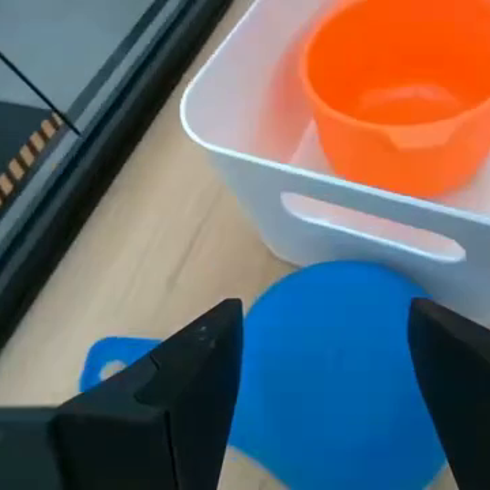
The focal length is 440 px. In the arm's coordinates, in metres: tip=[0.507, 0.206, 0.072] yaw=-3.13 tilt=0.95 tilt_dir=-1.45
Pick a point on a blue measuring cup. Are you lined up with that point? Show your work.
Blue measuring cup: at (330, 361)
Spot straight below the gripper: (331, 360)
Error right in the picture ~ 0.000 m
Error up in the picture ~ 0.000 m
Picture right, in the arm's axes = (cos(yaw), sin(yaw)) = (cos(-3.13), sin(-3.13)) = (-1.000, -0.012)
Picture up, in the arm's axes = (-sin(yaw), cos(yaw)) = (0.012, -1.000)
Move = error right * picture right + error up * picture up = 0.000 * (-1.000, -0.012) + 0.000 * (0.012, -1.000) = (0.000, 0.000) m
Goal = tip + move = (0.507, 0.206) + (0.000, 0.000) = (0.507, 0.206) m
Distance to move = sqrt(0.000**2 + 0.000**2) = 0.000 m
Lined up (within 0.02 m)? 0.000 < 0.02, so yes
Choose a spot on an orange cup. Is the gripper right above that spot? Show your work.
Orange cup: at (410, 89)
Spot straight below the gripper: (331, 360)
Error right in the picture ~ 0.046 m
Error up in the picture ~ 0.136 m
Picture right, in the arm's axes = (cos(yaw), sin(yaw)) = (cos(-3.13), sin(-3.13)) = (-1.000, -0.012)
Picture up, in the arm's axes = (-sin(yaw), cos(yaw)) = (0.012, -1.000)
Move = error right * picture right + error up * picture up = 0.046 * (-1.000, -0.012) + 0.136 * (0.012, -1.000) = (-0.044, -0.137) m
Goal = tip + move = (0.507, 0.206) + (-0.044, -0.137) = (0.463, 0.069) m
Distance to move = sqrt((-0.044)**2 + (-0.137)**2) = 0.144 m
Lined up (within 0.02 m)? 0.144 >= 0.02, so no
